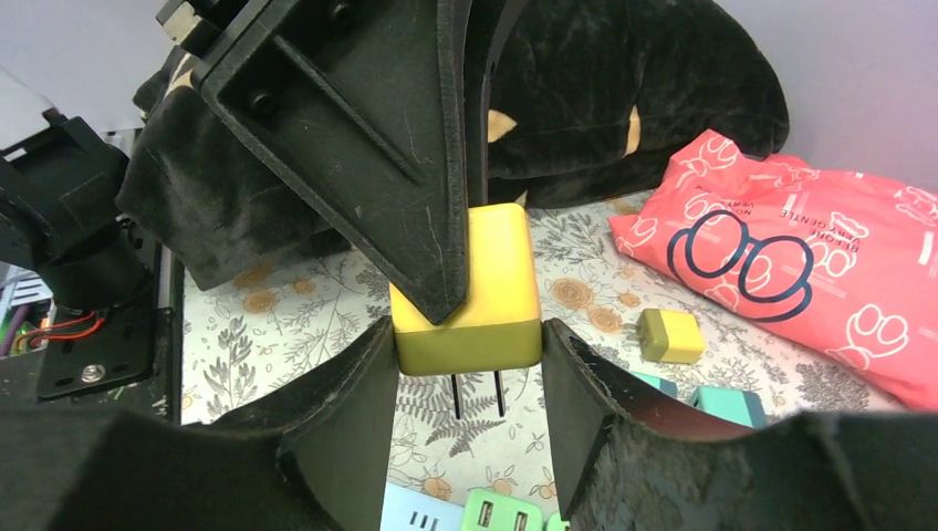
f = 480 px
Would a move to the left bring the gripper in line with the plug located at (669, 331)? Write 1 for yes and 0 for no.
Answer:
0
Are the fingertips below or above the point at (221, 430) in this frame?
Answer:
In the frame, the fingertips are above the point at (221, 430).
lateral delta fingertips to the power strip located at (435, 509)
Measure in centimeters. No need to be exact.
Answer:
Something like 2 centimeters left.
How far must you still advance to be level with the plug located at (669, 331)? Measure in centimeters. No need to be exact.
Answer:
13 centimeters ahead.
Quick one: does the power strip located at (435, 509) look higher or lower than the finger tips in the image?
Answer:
The power strip located at (435, 509) is lower in the image.
